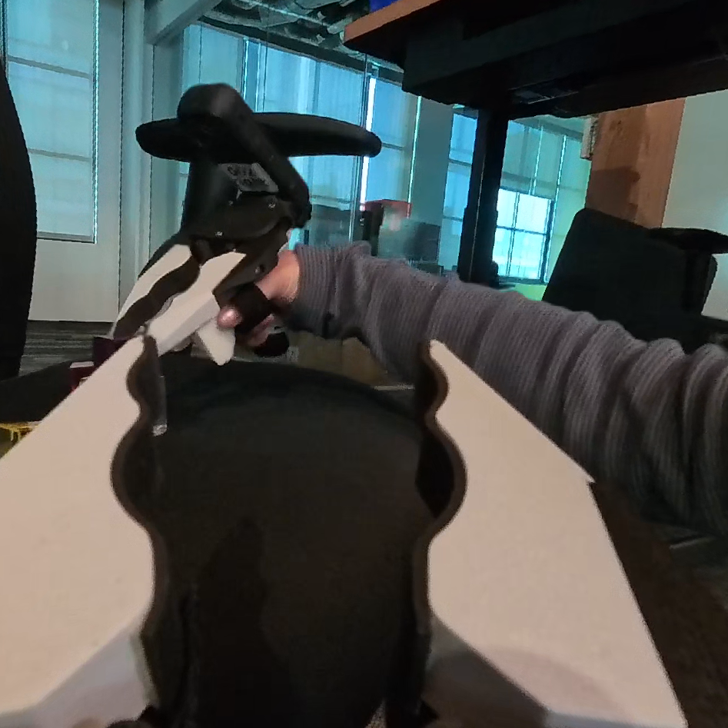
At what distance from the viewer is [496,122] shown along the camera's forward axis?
1.458 meters

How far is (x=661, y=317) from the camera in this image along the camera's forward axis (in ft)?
4.006

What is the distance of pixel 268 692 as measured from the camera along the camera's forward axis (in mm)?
174

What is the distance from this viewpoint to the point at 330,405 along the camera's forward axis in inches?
19.01

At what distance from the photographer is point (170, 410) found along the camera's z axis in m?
0.418

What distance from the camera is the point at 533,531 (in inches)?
3.35
